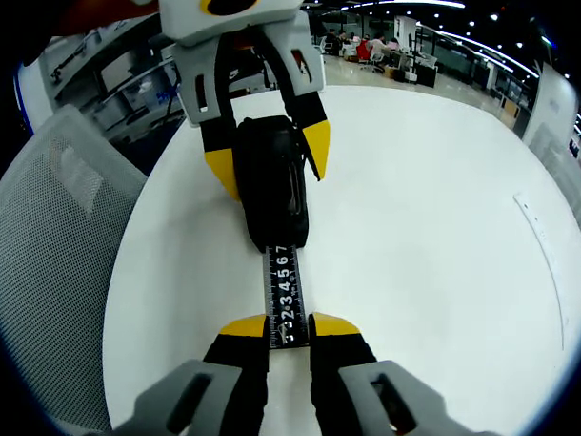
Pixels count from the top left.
**Kindly provide the distance between the blade at (285, 281) and the spot at pixel (199, 103). Round it. Answer in a sentence.**
The spot at pixel (199, 103) lies at a distance from the blade at (285, 281) of about 14 centimeters.

**So how far away from us is the case in this picture? Round it. Answer in a sentence.**
The depth of the case is 12 centimeters.

